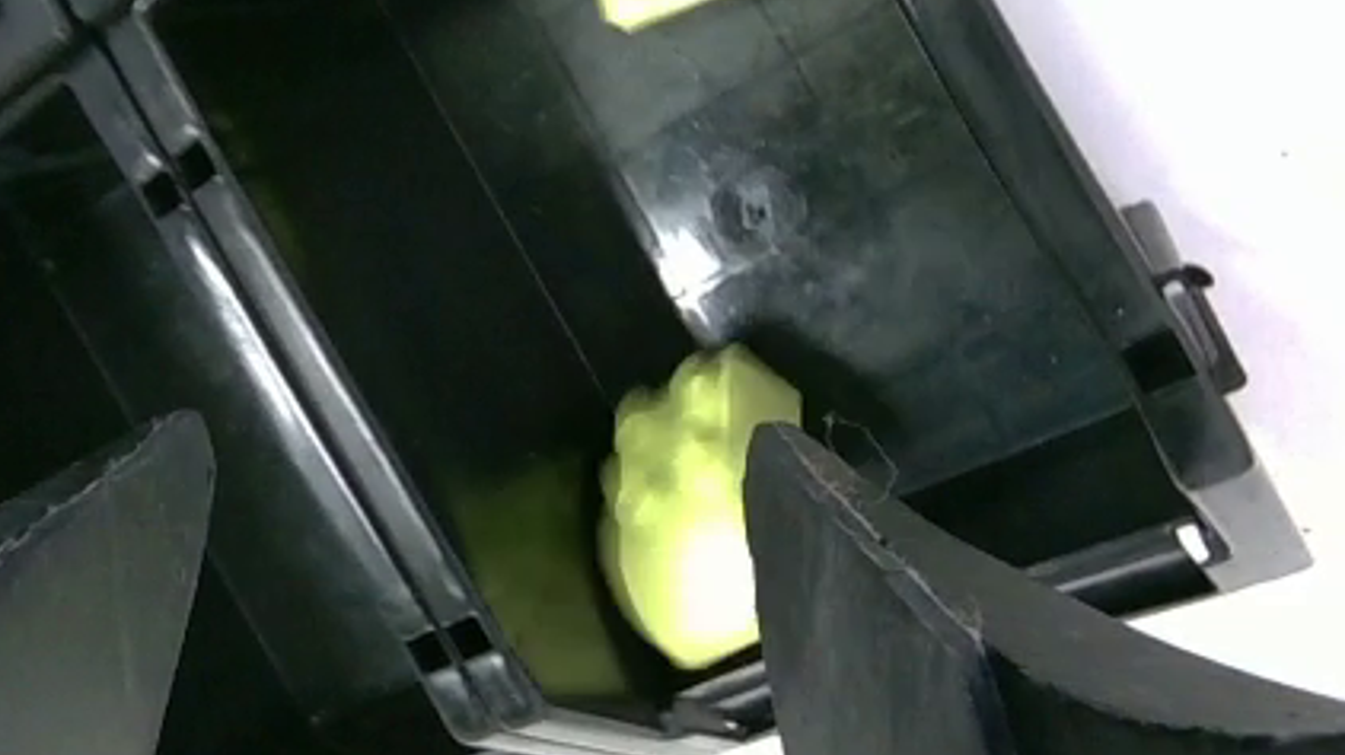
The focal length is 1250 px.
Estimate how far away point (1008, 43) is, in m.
0.15
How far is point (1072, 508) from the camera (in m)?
0.22
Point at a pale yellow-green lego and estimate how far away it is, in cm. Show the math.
Pixel: (677, 562)
Edges: (662, 651), (719, 350)
Apparent size = sqrt((719 - 662)^2 + (651 - 350)^2) = 306 px
Real size: about 5.7 cm
Distance = focal length * real size / apparent size = 1250 * 5.7 / 306 = 23.3 cm
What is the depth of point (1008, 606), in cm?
9.0
